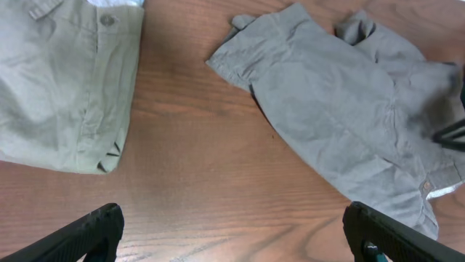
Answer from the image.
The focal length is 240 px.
### What's the camera's distance to the point near [349, 109], in centimetres? Return JSON.
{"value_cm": 44.5}

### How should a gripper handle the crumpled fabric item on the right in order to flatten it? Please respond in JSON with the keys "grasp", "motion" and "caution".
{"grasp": "pinch a single edge or corner of the fabric", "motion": "lift slightly and pull outward slowly to smooth the folds", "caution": "avoid scraping the surface or overstretching the fabric"}

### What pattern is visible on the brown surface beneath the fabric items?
Wood grain

### right shift needed to reach the point near [349, 109]? Return JSON.
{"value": true}

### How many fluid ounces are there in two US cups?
16 fluid ounces

### left or right to line up w/ the point near [59, 86]? Return JSON.
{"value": "left"}

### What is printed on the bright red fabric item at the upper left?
That fabric is grey, not red, and no print is visible on it.

